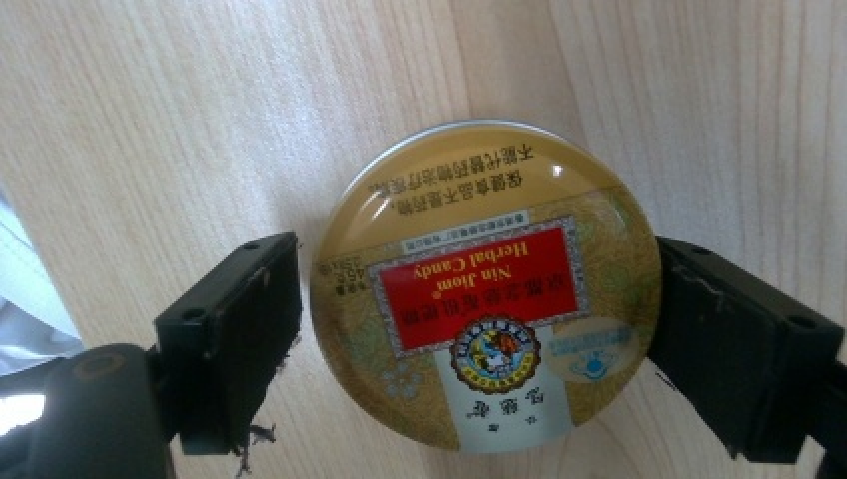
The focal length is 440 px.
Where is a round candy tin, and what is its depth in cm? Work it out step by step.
Position in the image: (486, 276)
Edge pixels: (403, 434), (568, 145)
Span in pixels = √((568 − 403)² + (434 − 145)²) = 333 px
Real span ≈ 7.0 cm
Distance from the camera = focal length × real span / span in pixels = 440 × 7.0 / 333 = 9.2 cm
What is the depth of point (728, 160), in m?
0.101
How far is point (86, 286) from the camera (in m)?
0.114
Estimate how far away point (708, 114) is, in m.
0.099
